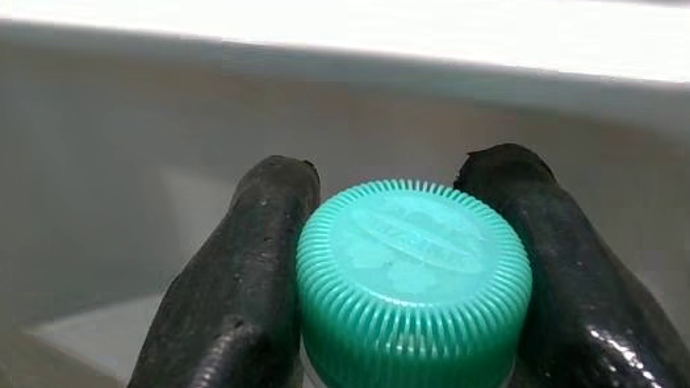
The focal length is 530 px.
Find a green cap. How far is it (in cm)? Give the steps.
Pixel: (417, 279)
Edge pixels: (301, 303), (527, 303)
Size in pixels = 527 − 301 = 226 px
Physical size ≈ 2.8 cm
Distance from the camera = focal length × physical size / size in pixels = 530 × 2.8 / 226 = 6.6 cm
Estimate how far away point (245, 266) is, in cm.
6.3
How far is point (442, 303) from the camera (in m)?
0.061
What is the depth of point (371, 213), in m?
0.071
